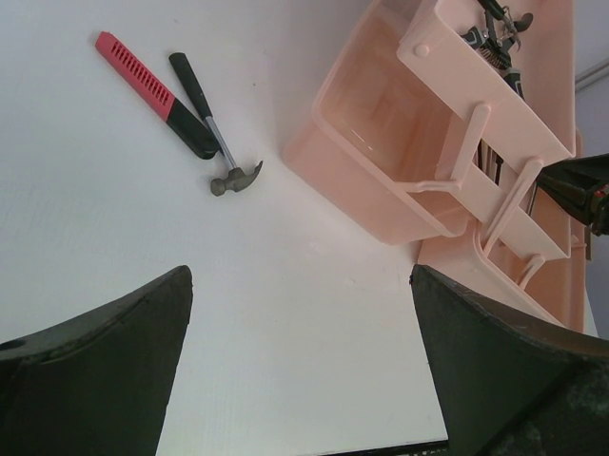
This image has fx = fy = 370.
Depth of the hammer near (214, 128) from the viewer?
Answer:
391 millimetres or so.
Which way must you shift to be aligned with the hammer near (214, 128): left or right?
Answer:
Should be left.
